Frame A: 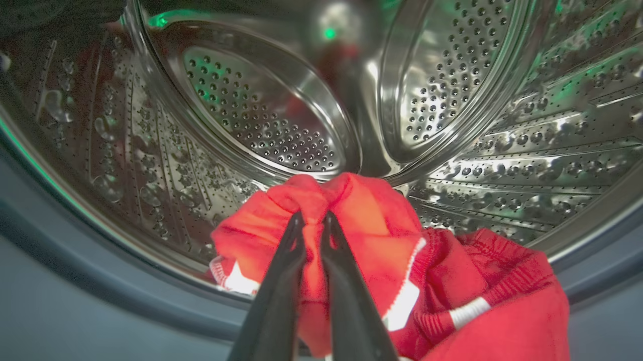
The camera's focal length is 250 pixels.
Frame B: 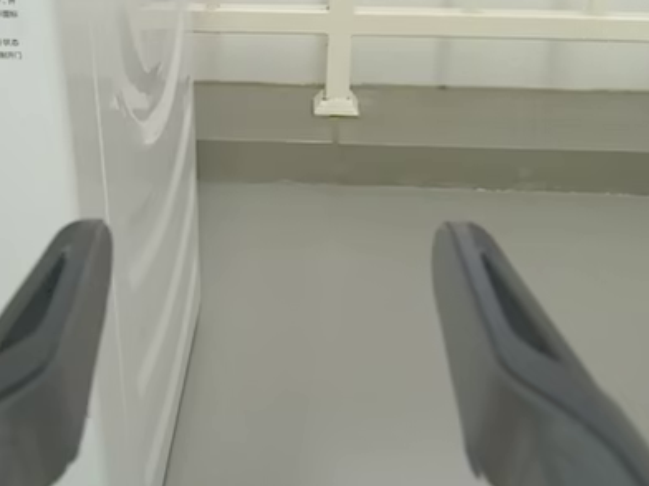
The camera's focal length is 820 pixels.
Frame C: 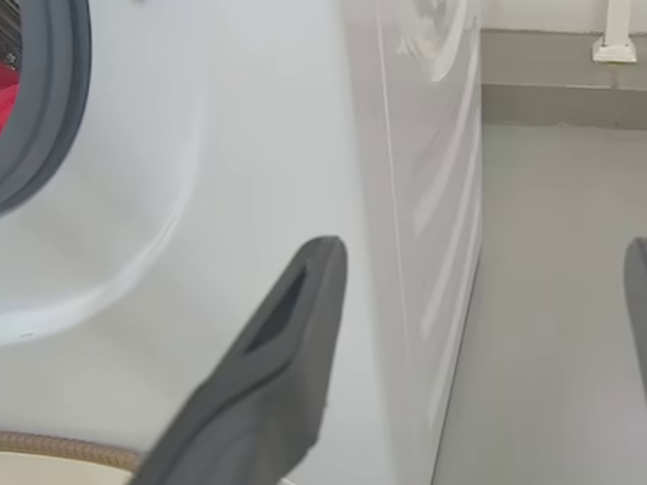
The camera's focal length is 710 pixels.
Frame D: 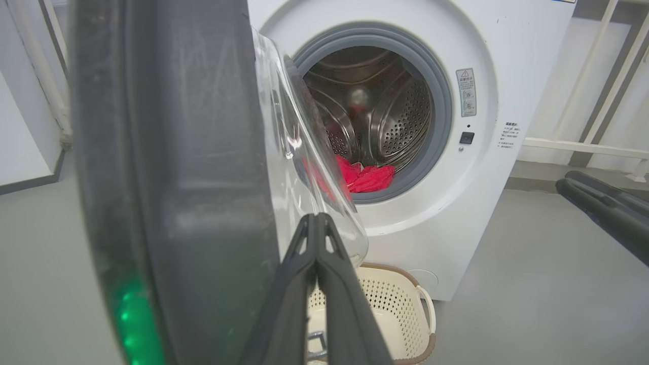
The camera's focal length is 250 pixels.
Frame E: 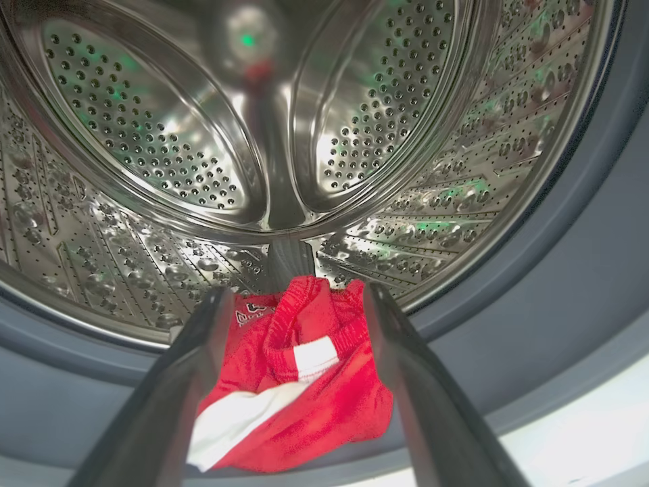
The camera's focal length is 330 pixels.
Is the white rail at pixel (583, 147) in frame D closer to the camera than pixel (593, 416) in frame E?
No.
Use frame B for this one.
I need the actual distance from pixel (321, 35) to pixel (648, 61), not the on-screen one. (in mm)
568 mm.
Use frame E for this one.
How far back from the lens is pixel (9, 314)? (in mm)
165 mm.
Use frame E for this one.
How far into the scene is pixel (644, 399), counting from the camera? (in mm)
142 mm.
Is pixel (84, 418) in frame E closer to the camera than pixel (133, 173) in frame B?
Yes.
